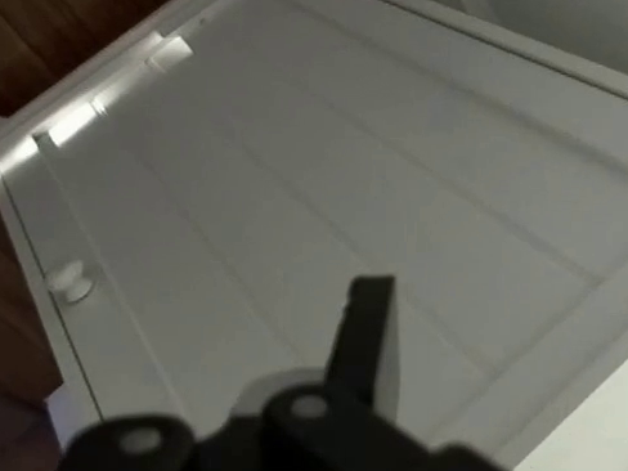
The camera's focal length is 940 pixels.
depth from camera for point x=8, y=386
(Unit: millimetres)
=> 1313 millimetres.
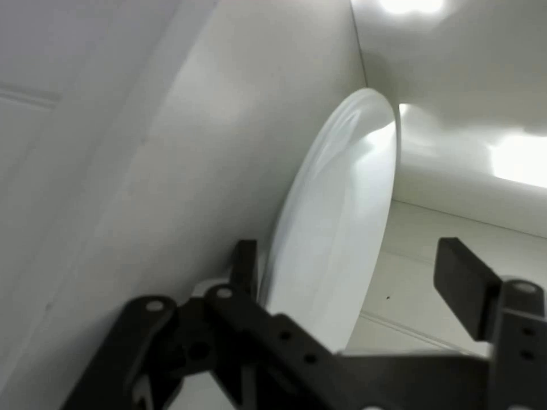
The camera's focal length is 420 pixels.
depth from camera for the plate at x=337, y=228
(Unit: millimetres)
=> 232 millimetres.
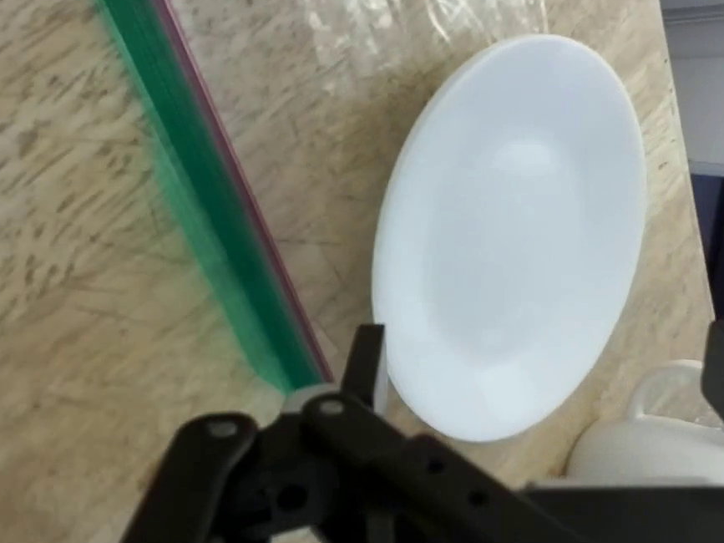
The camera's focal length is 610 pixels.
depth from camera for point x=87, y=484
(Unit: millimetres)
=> 193 millimetres.
